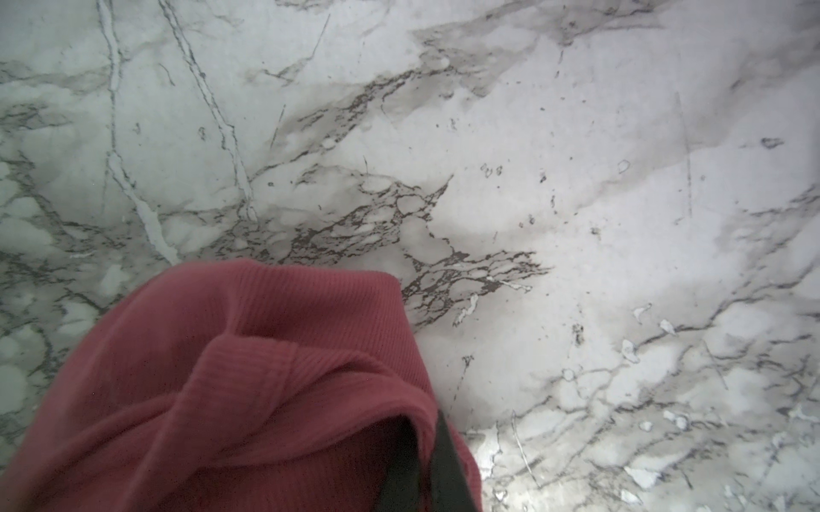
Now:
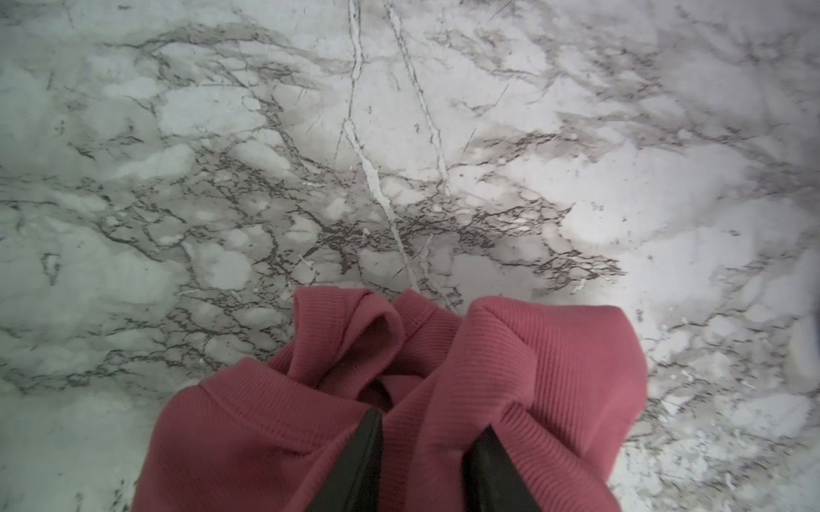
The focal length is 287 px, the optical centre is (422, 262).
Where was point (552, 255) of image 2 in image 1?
[420, 269]
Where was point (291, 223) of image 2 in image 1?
[62, 313]
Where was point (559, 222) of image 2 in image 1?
[427, 213]
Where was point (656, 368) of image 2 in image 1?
[613, 415]
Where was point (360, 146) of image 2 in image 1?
[131, 185]
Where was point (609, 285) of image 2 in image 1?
[520, 296]
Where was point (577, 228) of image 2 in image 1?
[458, 216]
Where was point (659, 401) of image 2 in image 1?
[621, 469]
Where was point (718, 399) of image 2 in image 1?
[738, 450]
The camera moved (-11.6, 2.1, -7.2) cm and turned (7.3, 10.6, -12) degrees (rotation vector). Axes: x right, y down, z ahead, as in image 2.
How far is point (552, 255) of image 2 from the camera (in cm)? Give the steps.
In image 1: (420, 269)
Lens distortion: small
With the camera's turn undone = (420, 269) rotated by (-7.3, -10.6, 12) degrees = (361, 300)
Parallax in x = 361 - 552 = -191 px
Pixels from centre = 361 - 422 = -61 px
Depth = (focal length * move right - pixels from centre * move ahead) / parallax = (287 * (-11.6) - (-61) * (-7.2)) / (-191) = (-3329.2 - 439.2) / (-191) = -3768.4 / (-191) = 19.7 cm
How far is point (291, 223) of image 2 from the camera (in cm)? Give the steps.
In image 1: (62, 313)
Lens distortion: small
With the camera's turn undone = (62, 313) rotated by (-7.3, -10.6, 12) degrees = (-137, 264)
Parallax in x = -137 - 291 = -428 px
Pixels from centre = -137 - 422 = -559 px
Depth = (focal length * move right - pixels from centre * move ahead) / parallax = (287 * (-11.6) - (-559) * (-7.2)) / (-428) = (-3329.2 - 4024.8) / (-428) = -7354 / (-428) = 17.2 cm
